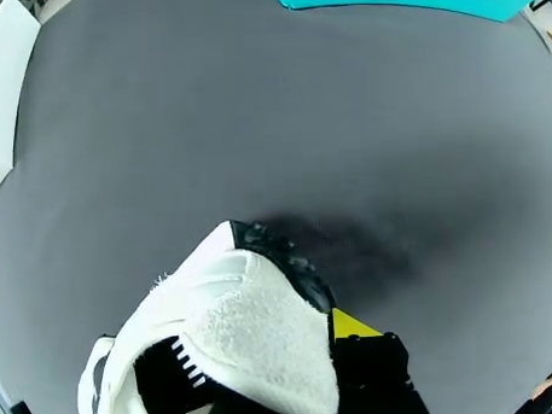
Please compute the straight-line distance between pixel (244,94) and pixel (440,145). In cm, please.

Approximately 18.4 cm.

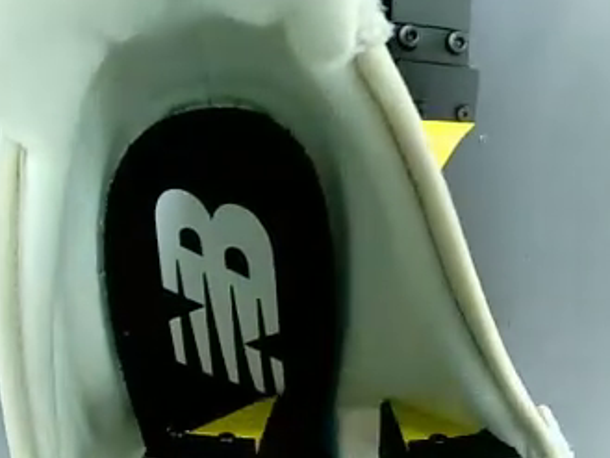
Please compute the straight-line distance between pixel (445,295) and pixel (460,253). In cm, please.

Approximately 1.0 cm.

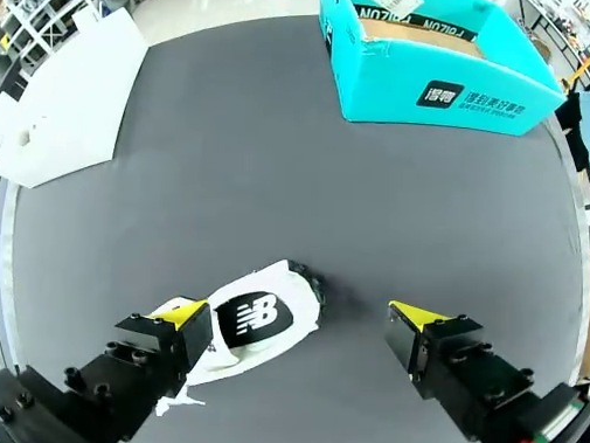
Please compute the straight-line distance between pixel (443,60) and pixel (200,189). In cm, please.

Approximately 34.6 cm.

